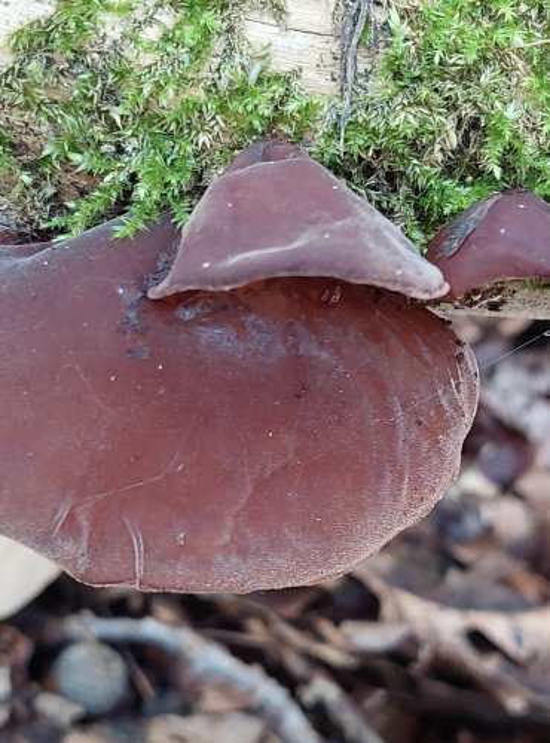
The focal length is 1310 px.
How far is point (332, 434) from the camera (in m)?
0.19
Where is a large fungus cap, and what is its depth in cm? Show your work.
Pixel: (292, 232)
Edge pixels: (191, 217), (440, 274)
Span in the image = sqrt((440 - 191)^2 + (274 - 217)^2) = 255 px
Actual span: about 3.1 cm
Distance from the camera = focal length * actual span / span in the image = 1310 * 3.1 / 255 = 15.9 cm
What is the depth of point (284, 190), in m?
0.16
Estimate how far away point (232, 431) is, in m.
0.18
